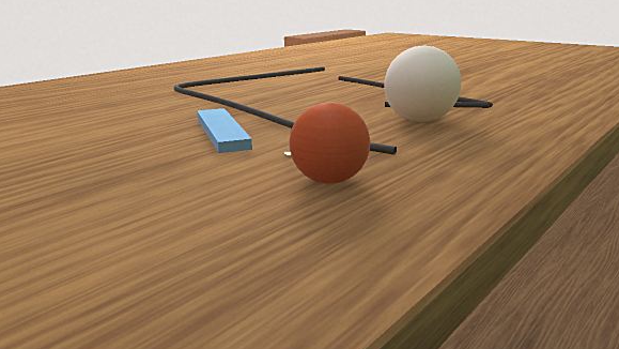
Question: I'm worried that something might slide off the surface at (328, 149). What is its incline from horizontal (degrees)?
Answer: 81°

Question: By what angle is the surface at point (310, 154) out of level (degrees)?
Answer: 89°

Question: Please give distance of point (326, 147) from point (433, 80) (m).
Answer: 0.144 m

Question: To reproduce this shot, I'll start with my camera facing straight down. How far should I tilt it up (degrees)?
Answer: 70°

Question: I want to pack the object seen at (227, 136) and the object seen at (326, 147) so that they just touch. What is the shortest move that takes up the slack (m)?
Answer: 0.055 m

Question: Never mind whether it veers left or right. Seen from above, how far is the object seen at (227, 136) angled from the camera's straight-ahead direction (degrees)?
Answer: 20°

